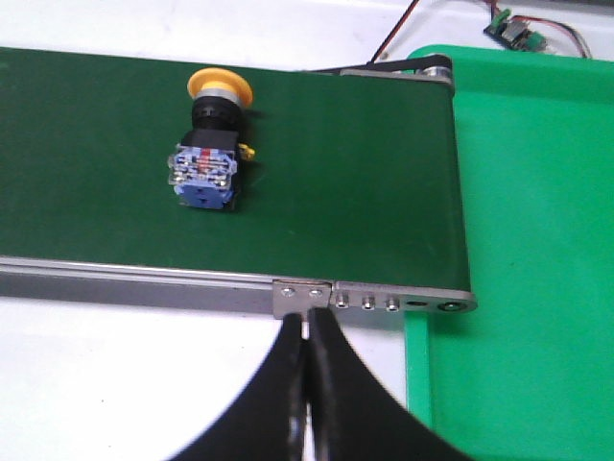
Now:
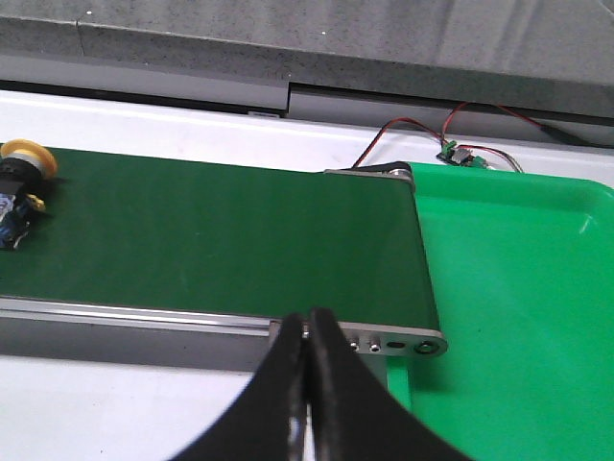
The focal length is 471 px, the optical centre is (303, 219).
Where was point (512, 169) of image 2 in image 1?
[578, 52]
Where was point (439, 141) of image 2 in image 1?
[489, 9]
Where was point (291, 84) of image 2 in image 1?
out of view
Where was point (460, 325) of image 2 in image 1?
[492, 257]
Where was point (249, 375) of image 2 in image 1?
[255, 314]
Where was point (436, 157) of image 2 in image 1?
[484, 31]
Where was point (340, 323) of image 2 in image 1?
[354, 282]
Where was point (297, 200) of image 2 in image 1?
[308, 115]
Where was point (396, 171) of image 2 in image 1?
[433, 70]
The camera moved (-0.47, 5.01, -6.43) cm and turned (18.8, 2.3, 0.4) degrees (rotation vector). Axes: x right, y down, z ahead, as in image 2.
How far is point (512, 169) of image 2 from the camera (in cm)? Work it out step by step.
In image 1: (578, 52)
Lens distortion: small
Without the rotation = (578, 52) rotated by (-18.8, -2.3, -0.4) degrees = (538, 213)
Disparity in y = 213 - 169 = 44 px
Pixels from centre = 213 - 219 = -6 px
Depth = (focal length * move down - pixels from centre * move ahead) / disparity = (471 * 5.01 - (-6) * (-6.43)) / 44 = (2359.71 - 38.58) / 44 = 2321.13 / 44 = 52.8 cm
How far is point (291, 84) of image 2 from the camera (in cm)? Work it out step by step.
In image 1: out of view, so can't triangulate
Depth ~ 55.1 cm
